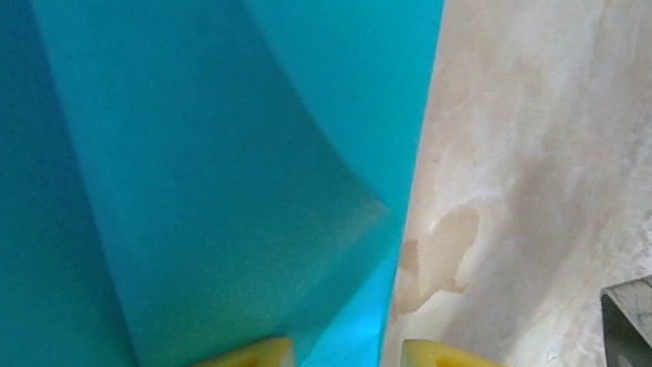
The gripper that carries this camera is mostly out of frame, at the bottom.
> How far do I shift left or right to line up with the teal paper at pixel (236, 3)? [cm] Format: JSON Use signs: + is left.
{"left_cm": 1.4}
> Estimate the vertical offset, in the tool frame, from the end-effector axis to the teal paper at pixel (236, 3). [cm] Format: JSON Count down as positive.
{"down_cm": -6.2}
